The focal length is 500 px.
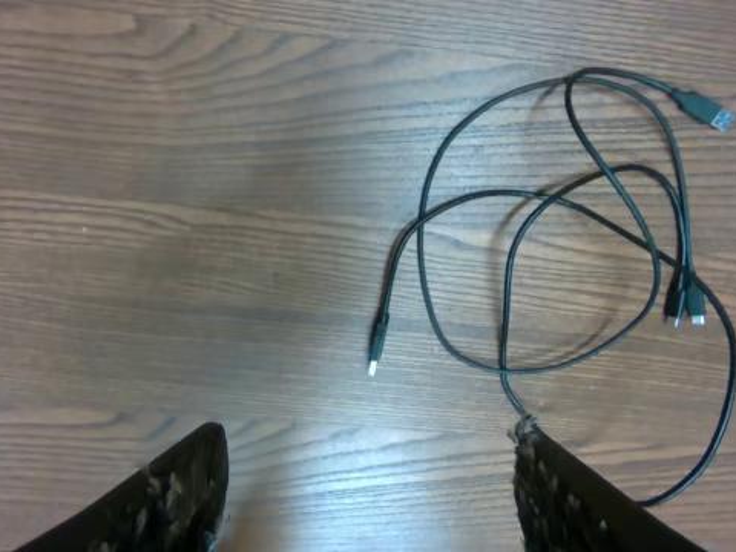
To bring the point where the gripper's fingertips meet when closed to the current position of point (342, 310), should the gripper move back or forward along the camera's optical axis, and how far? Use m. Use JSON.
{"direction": "forward", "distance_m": 0.281}

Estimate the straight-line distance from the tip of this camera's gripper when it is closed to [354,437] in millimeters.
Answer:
317

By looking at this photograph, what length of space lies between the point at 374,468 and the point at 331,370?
9.1 cm

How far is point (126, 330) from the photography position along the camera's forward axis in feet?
1.22

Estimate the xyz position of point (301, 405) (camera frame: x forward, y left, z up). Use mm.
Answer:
(390, 52, -101)

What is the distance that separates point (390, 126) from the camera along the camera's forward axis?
1.156 feet

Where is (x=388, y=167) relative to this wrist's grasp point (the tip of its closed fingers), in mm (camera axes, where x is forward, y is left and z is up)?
(262, -14, 111)

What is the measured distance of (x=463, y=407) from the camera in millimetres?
396

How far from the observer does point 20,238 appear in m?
0.36

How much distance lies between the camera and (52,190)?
0.35 meters

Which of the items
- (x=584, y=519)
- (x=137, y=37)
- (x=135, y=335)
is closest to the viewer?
(x=584, y=519)

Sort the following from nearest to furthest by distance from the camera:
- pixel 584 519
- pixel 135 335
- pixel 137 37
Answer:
pixel 584 519, pixel 137 37, pixel 135 335

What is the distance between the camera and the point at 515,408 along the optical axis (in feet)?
1.30

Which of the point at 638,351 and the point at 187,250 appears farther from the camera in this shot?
the point at 638,351

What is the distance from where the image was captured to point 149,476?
0.07 meters

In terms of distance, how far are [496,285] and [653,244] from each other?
0.388 ft

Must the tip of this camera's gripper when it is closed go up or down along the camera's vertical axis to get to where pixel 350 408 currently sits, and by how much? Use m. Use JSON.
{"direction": "down", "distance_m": 0.070}

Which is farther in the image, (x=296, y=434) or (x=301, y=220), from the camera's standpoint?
(x=296, y=434)

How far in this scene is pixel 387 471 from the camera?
1.325 ft

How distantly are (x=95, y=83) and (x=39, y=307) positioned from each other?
166mm

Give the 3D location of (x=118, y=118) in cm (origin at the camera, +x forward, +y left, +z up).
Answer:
(34.5, 17.1, 10.8)

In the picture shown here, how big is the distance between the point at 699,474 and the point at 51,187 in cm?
55.7

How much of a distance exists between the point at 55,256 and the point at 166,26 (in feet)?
0.59

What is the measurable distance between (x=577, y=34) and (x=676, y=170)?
12.5 cm

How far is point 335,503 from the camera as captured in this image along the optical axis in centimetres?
40.8

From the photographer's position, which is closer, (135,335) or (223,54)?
(223,54)

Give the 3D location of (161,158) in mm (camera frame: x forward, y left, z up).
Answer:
(351, 144, 82)
